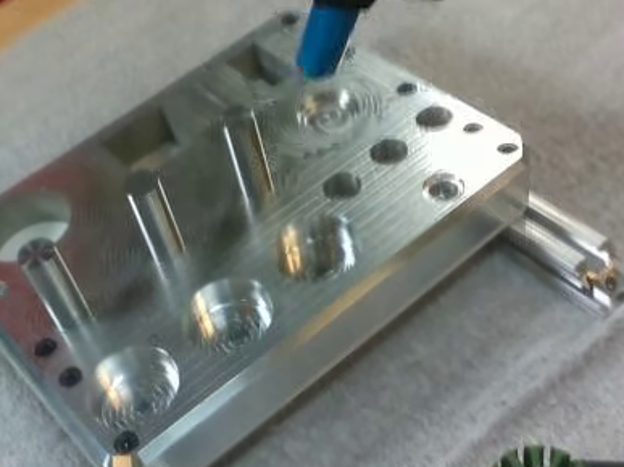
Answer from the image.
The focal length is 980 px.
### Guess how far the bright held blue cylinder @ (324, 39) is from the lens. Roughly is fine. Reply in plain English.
Close to 0.33 m.

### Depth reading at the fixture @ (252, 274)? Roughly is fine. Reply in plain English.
About 0.43 m from the camera.

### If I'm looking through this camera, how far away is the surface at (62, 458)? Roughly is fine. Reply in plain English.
The surface at (62, 458) sits about 0.44 m away.

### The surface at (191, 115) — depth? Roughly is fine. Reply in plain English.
About 0.51 m from the camera.

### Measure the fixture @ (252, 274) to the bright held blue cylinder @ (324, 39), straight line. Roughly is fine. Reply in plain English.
roughly 0.13 m

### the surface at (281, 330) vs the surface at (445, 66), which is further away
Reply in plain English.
The surface at (445, 66), it's more distant.

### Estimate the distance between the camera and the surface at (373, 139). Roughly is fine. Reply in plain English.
Roughly 0.47 m.

